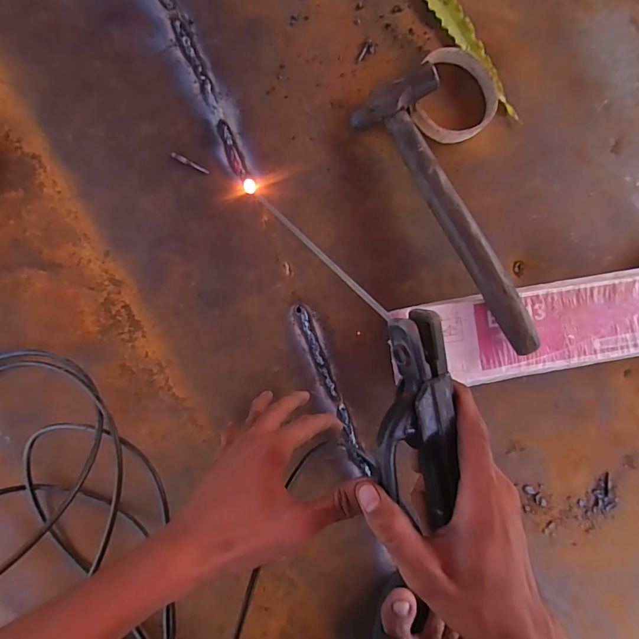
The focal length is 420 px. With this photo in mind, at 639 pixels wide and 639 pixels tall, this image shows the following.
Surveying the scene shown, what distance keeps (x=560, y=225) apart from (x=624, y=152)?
0.111m

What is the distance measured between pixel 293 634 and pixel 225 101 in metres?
0.538

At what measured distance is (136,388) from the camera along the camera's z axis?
403 millimetres

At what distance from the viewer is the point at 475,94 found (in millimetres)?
446

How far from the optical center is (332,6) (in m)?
0.428

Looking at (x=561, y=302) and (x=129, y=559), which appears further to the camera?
(x=561, y=302)

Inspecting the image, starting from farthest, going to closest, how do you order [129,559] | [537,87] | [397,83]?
[537,87] → [397,83] → [129,559]

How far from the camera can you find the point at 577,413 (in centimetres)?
46.5

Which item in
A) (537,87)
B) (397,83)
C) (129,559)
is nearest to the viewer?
(129,559)

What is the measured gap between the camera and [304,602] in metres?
0.430

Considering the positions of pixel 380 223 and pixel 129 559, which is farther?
pixel 380 223

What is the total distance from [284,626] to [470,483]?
0.309 m

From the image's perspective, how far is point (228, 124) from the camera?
41.0 cm

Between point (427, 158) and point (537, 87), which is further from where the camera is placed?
point (537, 87)

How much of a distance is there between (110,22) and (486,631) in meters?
0.559

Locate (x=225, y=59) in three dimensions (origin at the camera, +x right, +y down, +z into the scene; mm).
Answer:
(-91, -254, 412)

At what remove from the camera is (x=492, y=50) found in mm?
445

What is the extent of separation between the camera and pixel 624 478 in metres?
0.476

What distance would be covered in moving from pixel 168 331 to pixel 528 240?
0.384m

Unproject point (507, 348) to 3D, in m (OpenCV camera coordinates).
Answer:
(0.182, 0.028, 0.409)

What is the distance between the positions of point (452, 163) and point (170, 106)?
0.287 meters

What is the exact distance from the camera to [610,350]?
1.382ft

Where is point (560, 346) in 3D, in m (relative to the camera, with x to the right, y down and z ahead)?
(0.236, 0.026, 0.415)
